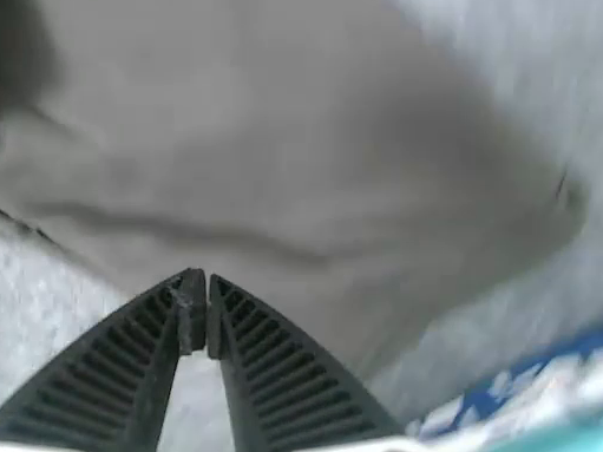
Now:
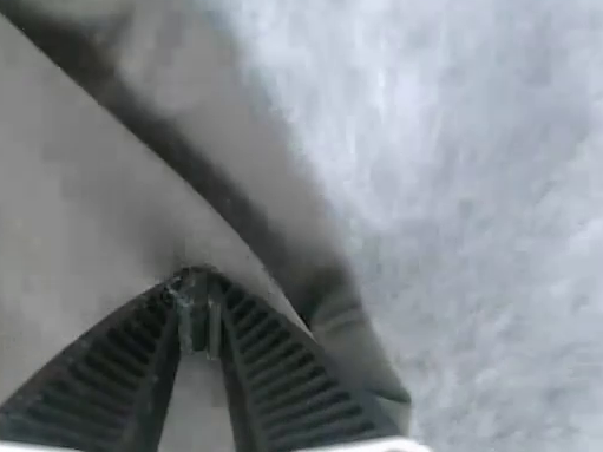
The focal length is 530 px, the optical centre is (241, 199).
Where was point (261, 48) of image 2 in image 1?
out of view
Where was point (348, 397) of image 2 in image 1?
on the gripper
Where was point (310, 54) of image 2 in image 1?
out of view
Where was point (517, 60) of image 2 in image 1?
out of view
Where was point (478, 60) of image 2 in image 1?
out of view
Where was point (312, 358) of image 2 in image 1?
on the gripper
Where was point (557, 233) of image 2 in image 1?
out of view
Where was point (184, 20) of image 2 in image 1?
out of view
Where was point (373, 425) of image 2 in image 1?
on the gripper
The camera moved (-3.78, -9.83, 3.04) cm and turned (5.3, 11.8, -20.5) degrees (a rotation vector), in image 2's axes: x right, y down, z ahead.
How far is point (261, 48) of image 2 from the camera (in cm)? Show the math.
In image 1: out of view, so can't triangulate
Estimated depth: about 13.3 cm
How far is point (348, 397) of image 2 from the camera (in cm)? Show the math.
In image 1: it moves with the camera, so can't triangulate
Estimated depth: about 8.9 cm
